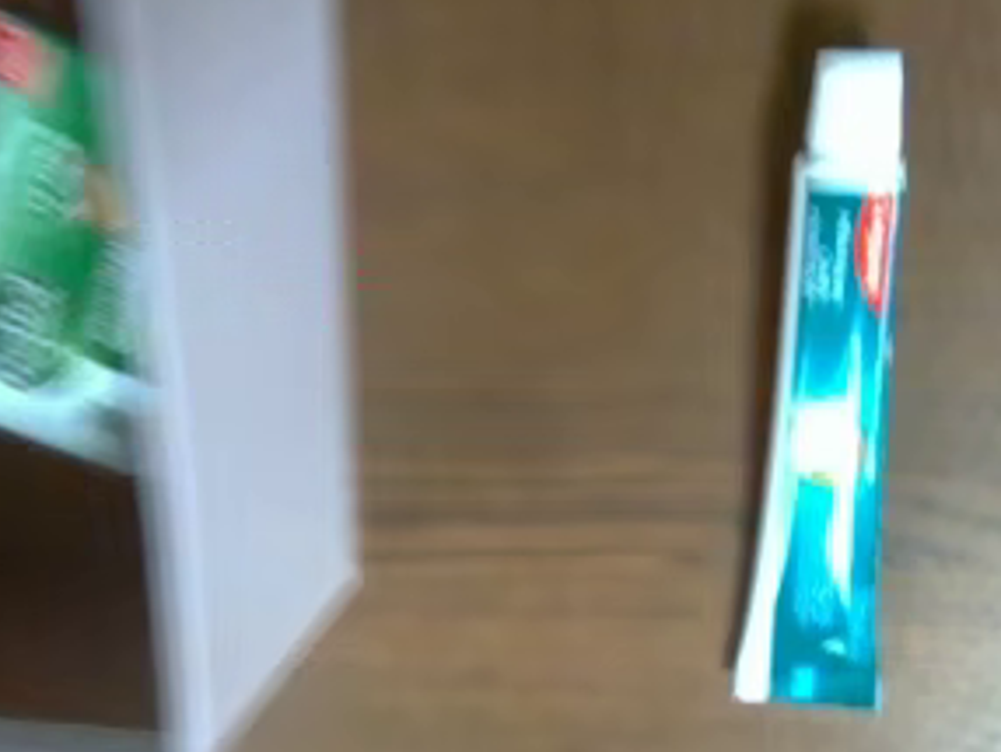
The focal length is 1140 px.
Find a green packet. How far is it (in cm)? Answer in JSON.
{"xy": [33, 337], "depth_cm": 23.6}
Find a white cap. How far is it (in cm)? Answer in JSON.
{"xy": [855, 124], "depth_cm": 21.7}
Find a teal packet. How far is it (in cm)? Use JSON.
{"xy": [810, 613], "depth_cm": 26.0}
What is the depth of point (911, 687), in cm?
27.6
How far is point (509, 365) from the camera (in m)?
0.26
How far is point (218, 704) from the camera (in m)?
0.21
